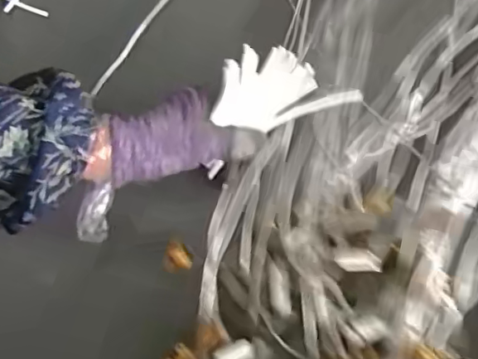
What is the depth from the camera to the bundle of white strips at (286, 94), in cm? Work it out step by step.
Opposite edges: (221, 79), (361, 99)
Actual span across the line of sight ≈ 10.6 cm
Span in the image = sqrt((361 - 221)^2 + (99 - 79)^2) = 141 px
Focal length ≈ 560 px
Depth = focal length * actual span / span in the image = 560 * 10.6 / 141 = 42.1 cm
